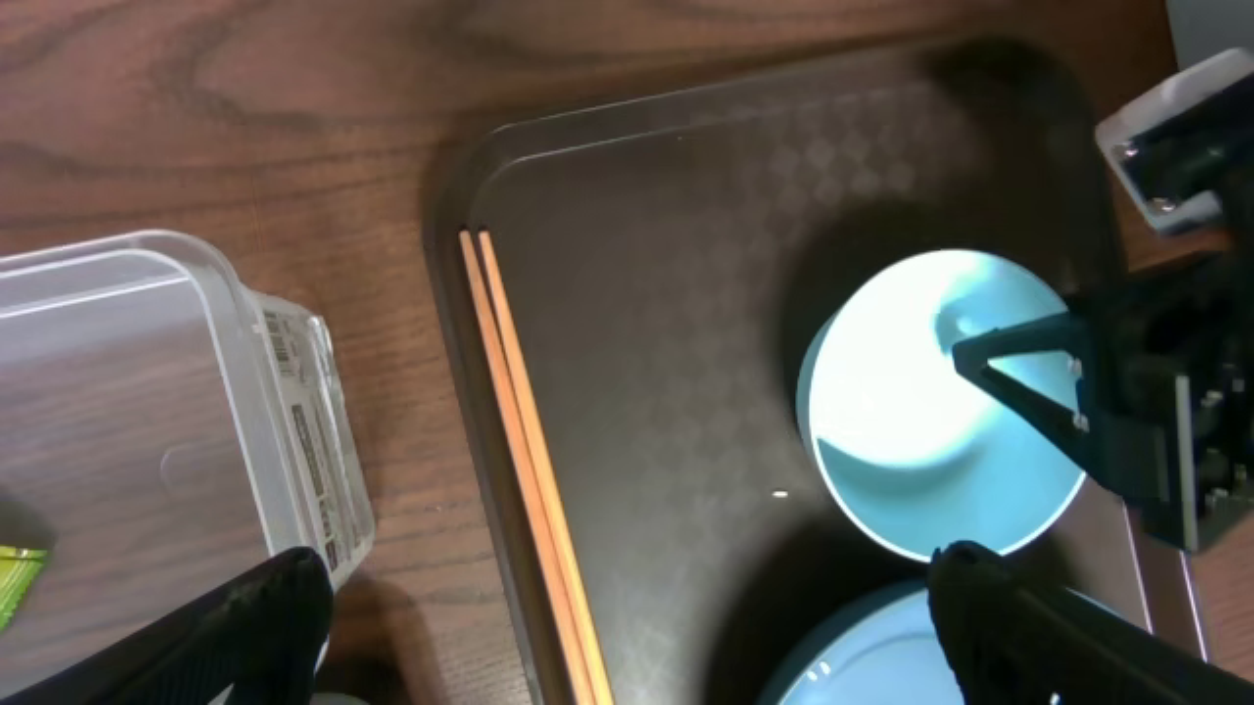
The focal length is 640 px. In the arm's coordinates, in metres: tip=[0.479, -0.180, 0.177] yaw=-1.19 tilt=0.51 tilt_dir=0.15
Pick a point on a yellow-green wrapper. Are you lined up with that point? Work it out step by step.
Yellow-green wrapper: pixel (20, 559)
Where the gripper would land: (575, 448)
Offset right in the image ≈ -0.211 m
Offset up in the image ≈ -0.042 m
Image right, in the arm's axes = (cos(yaw), sin(yaw)) = (cos(-1.19), sin(-1.19)) = (0.372, -0.928)
Image up, in the arm's axes = (-sin(yaw), cos(yaw)) = (0.928, 0.372)
Move = offset right × image right + offset up × image up = -0.211 × (0.372, -0.928) + (-0.042) × (0.928, 0.372) = (-0.117, 0.180) m
Goal = tip + move = (0.479, -0.180) + (-0.117, 0.180) = (0.362, 0.000) m
Length of the move = √((-0.117)² + 0.180²) = 0.215 m
Lined up (within 0.02 m)? 0.215 ≥ 0.02, so no
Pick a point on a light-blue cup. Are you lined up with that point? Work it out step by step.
Light-blue cup: pixel (943, 470)
Where the gripper would land: (575, 448)
Offset right in the image ≈ 0.166 m
Offset up in the image ≈ -0.010 m
Image right, in the arm's axes = (cos(yaw), sin(yaw)) = (cos(-1.19), sin(-1.19)) = (0.372, -0.928)
Image up, in the arm's axes = (-sin(yaw), cos(yaw)) = (0.928, 0.372)
Move = offset right × image right + offset up × image up = 0.166 × (0.372, -0.928) + (-0.010) × (0.928, 0.372) = (0.052, -0.158) m
Goal = tip + move = (0.479, -0.180) + (0.052, -0.158) = (0.531, -0.338) m
Length of the move = √(0.052² + (-0.158)²) = 0.166 m
Lined up (within 0.02 m)? 0.166 ≥ 0.02, so no
